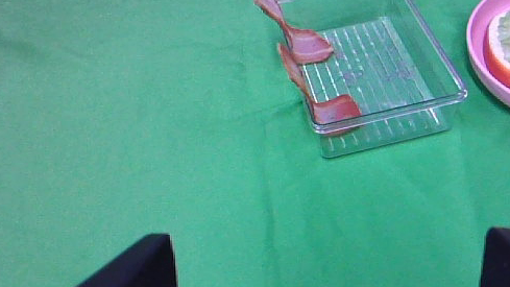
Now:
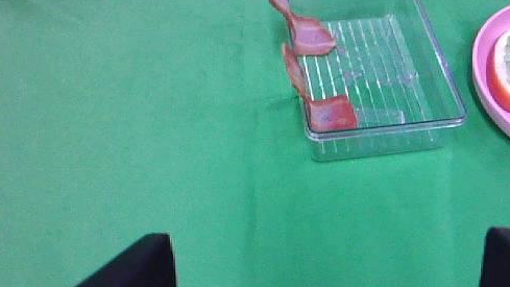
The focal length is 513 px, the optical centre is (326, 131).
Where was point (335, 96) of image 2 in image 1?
[338, 96]
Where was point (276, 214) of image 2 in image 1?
[294, 212]
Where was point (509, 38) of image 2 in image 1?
[501, 19]
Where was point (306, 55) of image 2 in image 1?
[305, 64]
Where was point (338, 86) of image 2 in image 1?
[340, 87]
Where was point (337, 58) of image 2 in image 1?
[336, 62]
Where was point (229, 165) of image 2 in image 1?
[243, 173]
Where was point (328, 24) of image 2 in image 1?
[323, 33]
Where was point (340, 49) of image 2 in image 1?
[338, 54]
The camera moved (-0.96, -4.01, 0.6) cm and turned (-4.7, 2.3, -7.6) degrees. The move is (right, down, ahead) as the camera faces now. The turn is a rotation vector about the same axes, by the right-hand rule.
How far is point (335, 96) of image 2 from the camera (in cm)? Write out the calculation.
Match in image 1: (338, 96)
Lens distortion: small
Corrected for the turn = (338, 96) rotated by (4.7, -2.3, 7.6) degrees = (325, 54)
Disparity in y = 54 - 96 = -42 px
Pixels from centre = 54 - 131 = -77 px
Depth = (focal length * move down - pixels from centre * move ahead) / disparity = (513 * (-4.01) - (-77) * 0.6) / (-42) = (-2057.13 - (-46.2)) / (-42) = -2010.93 / (-42) = 47.9 cm
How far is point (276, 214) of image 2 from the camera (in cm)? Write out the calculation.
Match in image 1: (294, 212)
Lens distortion: small
Corrected for the turn = (294, 212) rotated by (4.7, -2.3, 7.6) degrees = (266, 163)
Disparity in y = 163 - 214 = -51 px
Pixels from centre = 163 - 131 = 32 px
Depth = (focal length * move down - pixels from centre * move ahead) / disparity = (513 * (-4.01) - 32 * 0.6) / (-51) = (-2057.13 - 19.2) / (-51) = -2076.33 / (-51) = 40.7 cm
